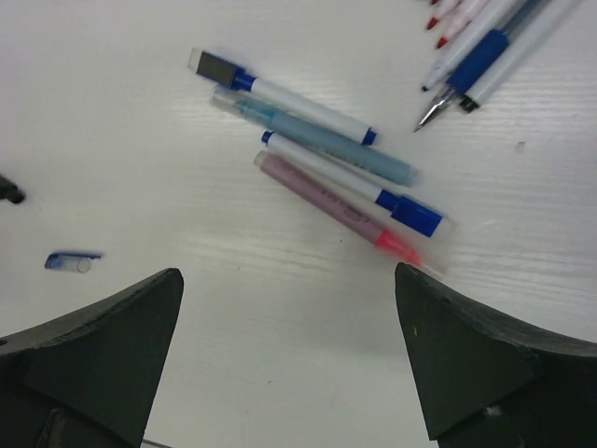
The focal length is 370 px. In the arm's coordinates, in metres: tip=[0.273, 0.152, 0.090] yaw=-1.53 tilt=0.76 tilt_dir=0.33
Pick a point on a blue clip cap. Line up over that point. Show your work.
Blue clip cap: pixel (409, 212)
Where the gripper would land: (322, 241)
Gap right in the image ≈ 0.047 m
Gap up in the image ≈ 0.019 m
Image right, in the arm's axes = (cos(yaw), sin(yaw)) = (cos(-1.53), sin(-1.53)) = (0.041, -0.999)
Image up, in the arm's axes = (-sin(yaw), cos(yaw)) = (0.999, 0.041)
Move = gap right × image right + gap up × image up = 0.047 × (0.041, -0.999) + 0.019 × (0.999, 0.041) = (0.021, -0.046) m
New position = tip + move = (0.273, 0.152) + (0.021, -0.046) = (0.294, 0.106) m
Length of the move = √(0.021² + (-0.046)²) = 0.051 m
Already lined up (within 0.02 m)? 0.051 ≥ 0.02, so no
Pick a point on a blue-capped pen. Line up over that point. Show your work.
Blue-capped pen: pixel (498, 39)
Where the gripper would land: (322, 241)
Gap right in the image ≈ 0.084 m
Gap up in the image ≈ 0.099 m
Image right, in the arm's axes = (cos(yaw), sin(yaw)) = (cos(-1.53), sin(-1.53)) = (0.041, -0.999)
Image up, in the arm's axes = (-sin(yaw), cos(yaw)) = (0.999, 0.041)
Move = gap right × image right + gap up × image up = 0.084 × (0.041, -0.999) + 0.099 × (0.999, 0.041) = (0.102, -0.080) m
New position = tip + move = (0.273, 0.152) + (0.102, -0.080) = (0.375, 0.072) m
Length of the move = √(0.102² + (-0.080)²) = 0.130 m
Already lined up (within 0.02 m)? 0.130 ≥ 0.02, so no
